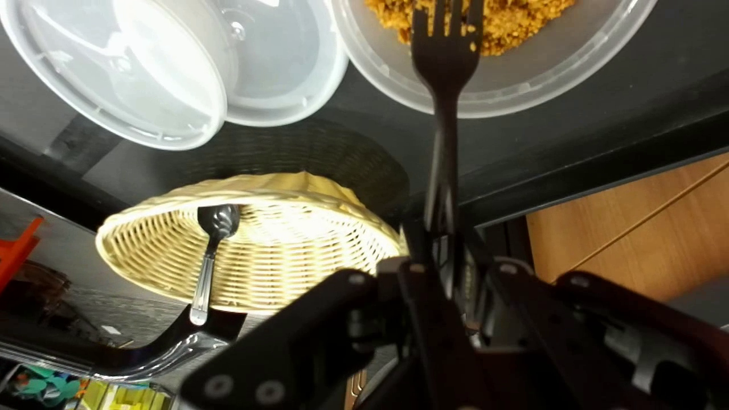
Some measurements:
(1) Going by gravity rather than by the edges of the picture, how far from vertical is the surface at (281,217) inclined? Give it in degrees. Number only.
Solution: 89
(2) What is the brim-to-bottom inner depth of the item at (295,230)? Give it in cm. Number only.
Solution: 5.2
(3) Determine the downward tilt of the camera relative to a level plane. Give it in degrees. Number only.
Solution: 37
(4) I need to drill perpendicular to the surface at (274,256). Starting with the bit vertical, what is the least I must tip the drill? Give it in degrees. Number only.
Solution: 56
